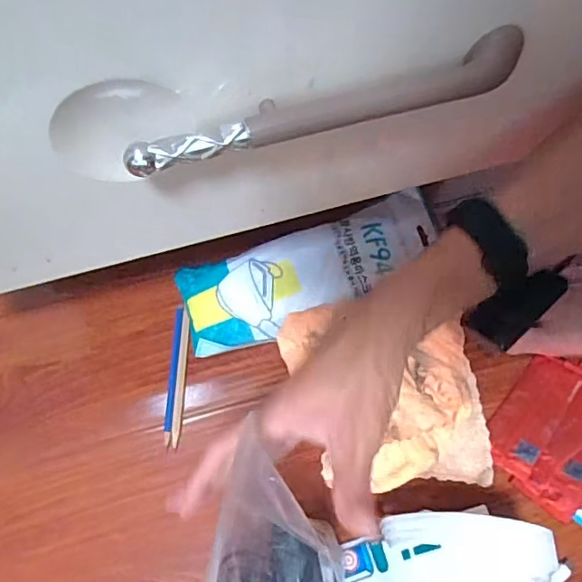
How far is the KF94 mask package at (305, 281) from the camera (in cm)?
51.3
